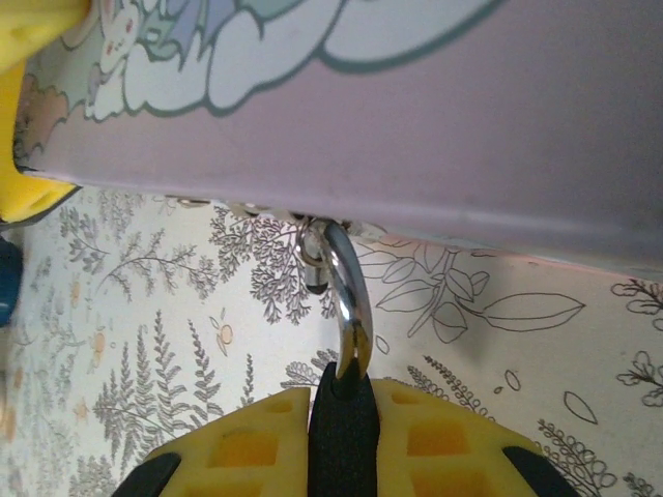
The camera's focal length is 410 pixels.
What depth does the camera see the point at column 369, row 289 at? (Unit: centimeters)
About 11.6 cm.
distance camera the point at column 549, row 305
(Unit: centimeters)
About 8.6 cm.
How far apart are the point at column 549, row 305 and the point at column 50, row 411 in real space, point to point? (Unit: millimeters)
About 325 mm.
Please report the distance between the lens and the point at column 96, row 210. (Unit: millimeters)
About 264 mm.
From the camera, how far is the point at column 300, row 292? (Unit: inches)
About 5.3 in.
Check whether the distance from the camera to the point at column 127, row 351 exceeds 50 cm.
No.
